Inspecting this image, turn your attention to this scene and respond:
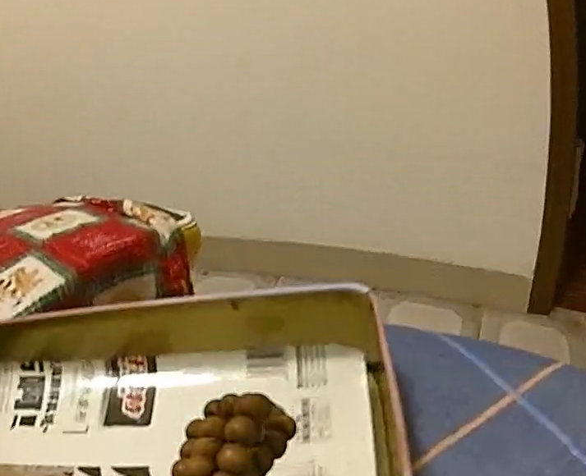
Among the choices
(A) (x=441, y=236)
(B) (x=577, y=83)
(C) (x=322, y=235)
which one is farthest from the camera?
(C) (x=322, y=235)

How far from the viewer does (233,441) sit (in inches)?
4.49

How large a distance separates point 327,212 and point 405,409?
1.176 m

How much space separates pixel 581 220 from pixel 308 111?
1.191 metres

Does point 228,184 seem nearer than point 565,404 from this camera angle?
No

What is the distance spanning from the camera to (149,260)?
45.4 centimetres

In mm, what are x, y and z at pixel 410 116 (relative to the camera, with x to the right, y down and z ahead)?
(284, -299, 1166)

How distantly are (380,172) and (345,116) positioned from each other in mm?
164

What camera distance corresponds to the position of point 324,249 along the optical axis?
4.645ft

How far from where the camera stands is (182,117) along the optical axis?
136.2cm

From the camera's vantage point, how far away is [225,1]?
1.163 m

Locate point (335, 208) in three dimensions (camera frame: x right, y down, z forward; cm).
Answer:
(11.5, -8.3, 135.2)

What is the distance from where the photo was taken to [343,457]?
0.573ft

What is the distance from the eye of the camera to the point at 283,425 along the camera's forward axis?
0.125 meters

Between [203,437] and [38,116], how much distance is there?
5.525 ft

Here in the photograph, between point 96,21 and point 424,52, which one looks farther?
point 96,21

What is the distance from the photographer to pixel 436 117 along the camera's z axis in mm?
1144

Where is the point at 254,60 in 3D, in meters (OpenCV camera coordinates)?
(-0.078, -0.455, 1.222)

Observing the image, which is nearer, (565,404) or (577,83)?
(565,404)

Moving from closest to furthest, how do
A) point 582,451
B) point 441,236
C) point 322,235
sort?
point 582,451
point 441,236
point 322,235

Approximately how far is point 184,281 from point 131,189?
1.139 metres

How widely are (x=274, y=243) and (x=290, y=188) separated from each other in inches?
7.28

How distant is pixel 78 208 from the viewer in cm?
54.8
